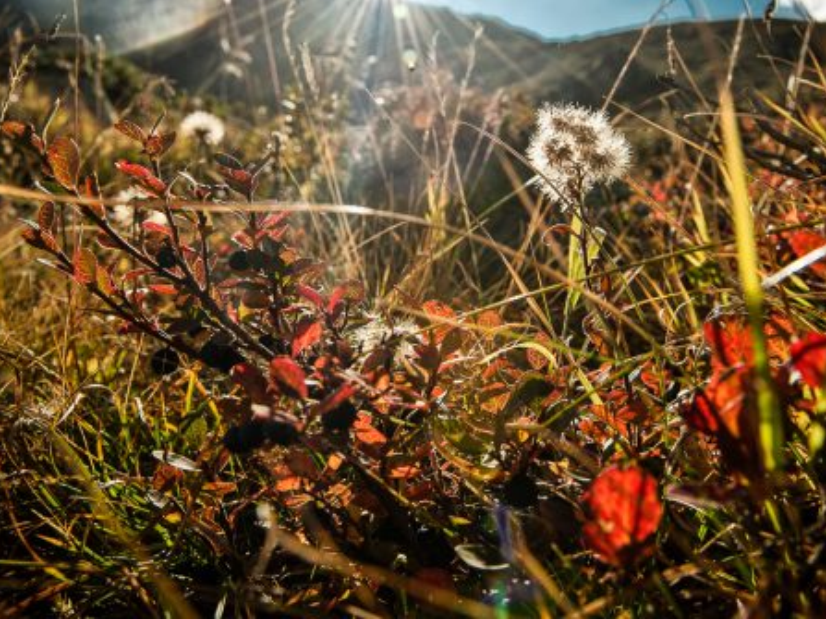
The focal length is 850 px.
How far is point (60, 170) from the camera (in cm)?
21.4
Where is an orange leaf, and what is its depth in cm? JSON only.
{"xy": [621, 512], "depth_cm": 16.2}
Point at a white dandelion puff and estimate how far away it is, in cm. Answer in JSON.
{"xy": [575, 152], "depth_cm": 26.6}
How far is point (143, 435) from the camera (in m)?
0.317
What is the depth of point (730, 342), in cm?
18.7
